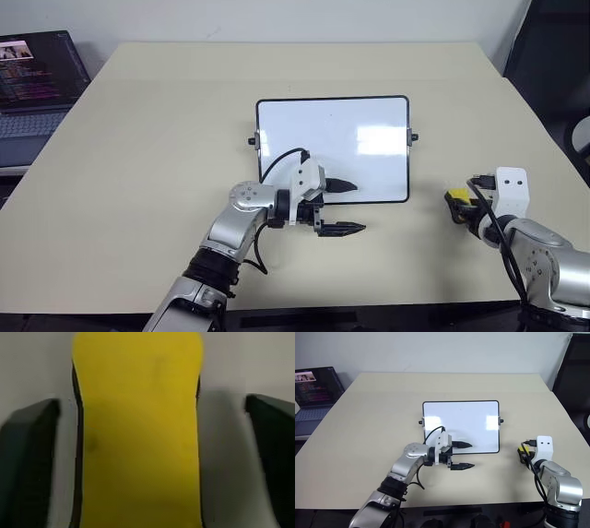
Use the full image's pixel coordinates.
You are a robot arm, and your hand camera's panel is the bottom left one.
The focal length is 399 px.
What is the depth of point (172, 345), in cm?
10.5
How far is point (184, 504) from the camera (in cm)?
8.5
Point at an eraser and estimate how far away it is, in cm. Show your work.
Location: (138, 462)
Edges: (77, 466), (199, 466)
Apparent span = 199 - 77 = 122 px
True span ≈ 2.8 cm
Distance = focal length × true span / apparent span = 399 × 2.8 / 122 = 9.2 cm
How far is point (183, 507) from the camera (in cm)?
8.5
